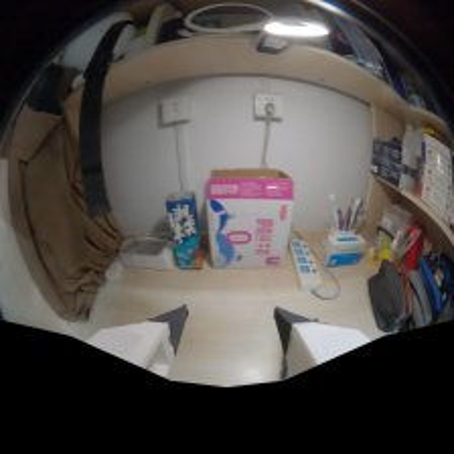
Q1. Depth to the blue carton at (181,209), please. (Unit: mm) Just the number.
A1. 441

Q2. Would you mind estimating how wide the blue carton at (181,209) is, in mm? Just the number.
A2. 79

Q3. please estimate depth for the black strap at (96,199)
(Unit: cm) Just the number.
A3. 26.0

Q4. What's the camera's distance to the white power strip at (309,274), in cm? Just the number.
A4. 45.6

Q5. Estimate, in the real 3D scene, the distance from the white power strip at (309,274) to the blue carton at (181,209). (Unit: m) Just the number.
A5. 0.394

